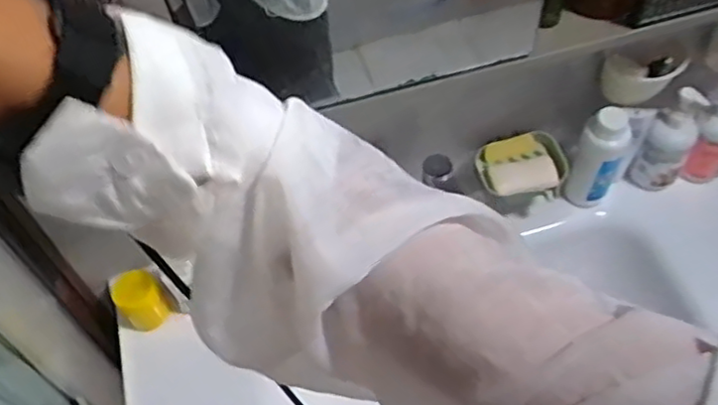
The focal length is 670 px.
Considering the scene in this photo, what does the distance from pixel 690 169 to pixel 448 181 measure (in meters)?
0.395

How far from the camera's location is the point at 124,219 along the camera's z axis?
0.897ft

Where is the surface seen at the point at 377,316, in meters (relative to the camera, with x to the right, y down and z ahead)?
(0.008, 0.051, 0.297)

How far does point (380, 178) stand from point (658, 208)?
0.879 meters

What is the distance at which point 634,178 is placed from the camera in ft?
3.582

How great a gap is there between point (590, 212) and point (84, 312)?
0.779m

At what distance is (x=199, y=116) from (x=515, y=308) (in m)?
0.148

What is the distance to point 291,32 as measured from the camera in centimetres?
119.6

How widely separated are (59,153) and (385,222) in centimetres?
13.5

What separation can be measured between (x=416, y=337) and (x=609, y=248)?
34.70 inches

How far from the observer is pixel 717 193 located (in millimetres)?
1064

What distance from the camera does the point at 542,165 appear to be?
3.305ft

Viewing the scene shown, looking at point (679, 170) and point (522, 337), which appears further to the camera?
point (679, 170)

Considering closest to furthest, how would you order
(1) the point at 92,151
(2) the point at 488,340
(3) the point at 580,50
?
(1) the point at 92,151 → (2) the point at 488,340 → (3) the point at 580,50

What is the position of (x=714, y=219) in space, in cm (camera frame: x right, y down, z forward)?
(57.8, 2.8, 108.5)

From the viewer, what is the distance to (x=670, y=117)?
39.10 inches

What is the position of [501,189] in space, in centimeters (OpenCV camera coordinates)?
(20.9, -2.0, 97.9)

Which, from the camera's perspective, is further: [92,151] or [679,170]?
[679,170]

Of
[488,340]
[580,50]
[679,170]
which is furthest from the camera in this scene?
[679,170]

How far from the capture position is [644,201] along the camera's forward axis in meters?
1.056

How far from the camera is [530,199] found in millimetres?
1019

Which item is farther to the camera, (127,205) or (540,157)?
(540,157)

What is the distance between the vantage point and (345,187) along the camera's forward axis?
0.306 m
